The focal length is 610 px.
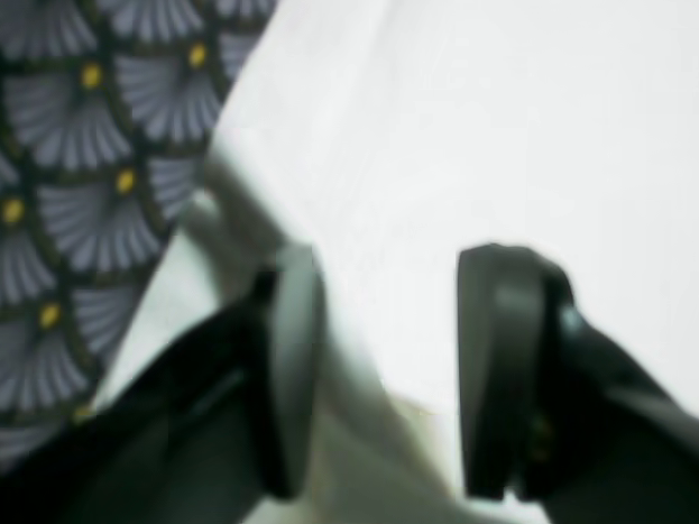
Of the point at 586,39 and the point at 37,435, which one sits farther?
the point at 586,39

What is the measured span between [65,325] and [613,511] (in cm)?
14.3

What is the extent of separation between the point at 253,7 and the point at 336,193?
0.189ft

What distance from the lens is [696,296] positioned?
185 mm

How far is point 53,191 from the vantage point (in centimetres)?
16.9

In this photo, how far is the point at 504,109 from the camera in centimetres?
18.8

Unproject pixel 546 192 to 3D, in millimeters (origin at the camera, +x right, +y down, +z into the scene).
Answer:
(61, -21, 185)

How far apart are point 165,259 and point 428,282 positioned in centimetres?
7.3

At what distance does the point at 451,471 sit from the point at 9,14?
171mm

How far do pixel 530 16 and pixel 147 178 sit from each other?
0.124 m

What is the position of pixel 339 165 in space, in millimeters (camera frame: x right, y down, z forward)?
(-2, -27, 178)

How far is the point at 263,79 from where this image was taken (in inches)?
7.06

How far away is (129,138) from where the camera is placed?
174 millimetres

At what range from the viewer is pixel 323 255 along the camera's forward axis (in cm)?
17.4

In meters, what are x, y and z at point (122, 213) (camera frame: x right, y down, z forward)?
(-0.061, -0.012, 0.171)

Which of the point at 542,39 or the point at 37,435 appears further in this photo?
the point at 542,39

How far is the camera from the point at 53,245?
167 mm

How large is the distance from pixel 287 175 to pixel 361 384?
0.062 metres

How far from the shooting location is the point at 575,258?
18.3cm

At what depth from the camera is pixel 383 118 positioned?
0.182 meters
